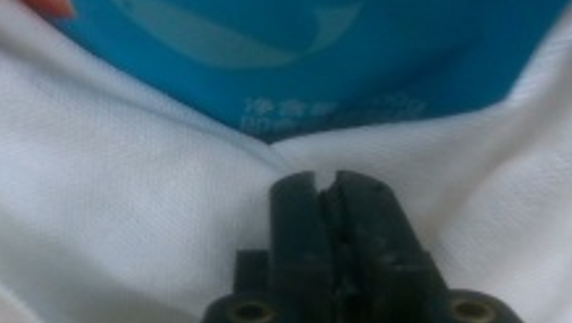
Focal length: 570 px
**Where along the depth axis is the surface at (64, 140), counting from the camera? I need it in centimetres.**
I'd estimate 10.1 cm.

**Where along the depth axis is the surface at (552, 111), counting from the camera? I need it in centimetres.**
I'd estimate 10.9 cm.

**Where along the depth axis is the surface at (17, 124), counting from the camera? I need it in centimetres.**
I'd estimate 10.1 cm.

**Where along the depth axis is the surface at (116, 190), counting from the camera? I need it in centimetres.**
I'd estimate 10.1 cm.

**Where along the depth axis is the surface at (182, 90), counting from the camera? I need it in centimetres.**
I'd estimate 10.6 cm.

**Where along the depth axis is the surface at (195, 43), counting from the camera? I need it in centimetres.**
I'd estimate 11.5 cm.

